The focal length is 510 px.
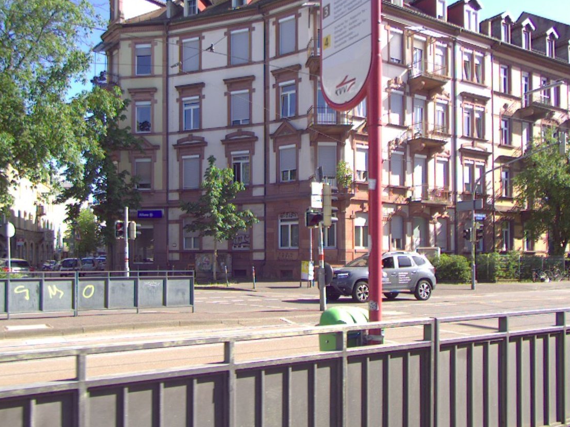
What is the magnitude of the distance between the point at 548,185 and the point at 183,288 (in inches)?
1106

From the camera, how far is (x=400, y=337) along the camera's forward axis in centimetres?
936

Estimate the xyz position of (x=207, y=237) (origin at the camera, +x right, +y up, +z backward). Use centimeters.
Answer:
(-486, -145, -3140)

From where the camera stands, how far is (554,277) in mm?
32176

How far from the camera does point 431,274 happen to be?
1849cm

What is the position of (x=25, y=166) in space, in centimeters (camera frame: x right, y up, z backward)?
(-891, 158, -1681)

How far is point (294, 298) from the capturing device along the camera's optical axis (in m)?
17.3

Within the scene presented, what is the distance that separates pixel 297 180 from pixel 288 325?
19.1 m

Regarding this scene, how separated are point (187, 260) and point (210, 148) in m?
6.88

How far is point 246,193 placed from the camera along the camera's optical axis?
101ft

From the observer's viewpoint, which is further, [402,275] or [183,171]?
[183,171]

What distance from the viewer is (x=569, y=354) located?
164 inches

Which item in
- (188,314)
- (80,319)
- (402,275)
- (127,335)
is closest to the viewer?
(127,335)

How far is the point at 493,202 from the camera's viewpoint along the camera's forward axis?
37.8m

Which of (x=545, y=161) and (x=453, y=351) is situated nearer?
(x=453, y=351)

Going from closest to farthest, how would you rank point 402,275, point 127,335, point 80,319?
point 127,335 → point 80,319 → point 402,275

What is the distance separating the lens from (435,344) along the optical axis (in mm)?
8564

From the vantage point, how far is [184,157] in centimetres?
3231

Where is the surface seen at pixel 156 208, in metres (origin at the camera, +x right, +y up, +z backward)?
(-8.15, 0.34, -31.74)

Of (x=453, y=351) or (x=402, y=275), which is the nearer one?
(x=453, y=351)

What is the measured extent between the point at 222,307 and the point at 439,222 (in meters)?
23.9

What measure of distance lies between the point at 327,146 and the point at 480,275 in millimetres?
11235

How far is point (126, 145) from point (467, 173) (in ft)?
74.8
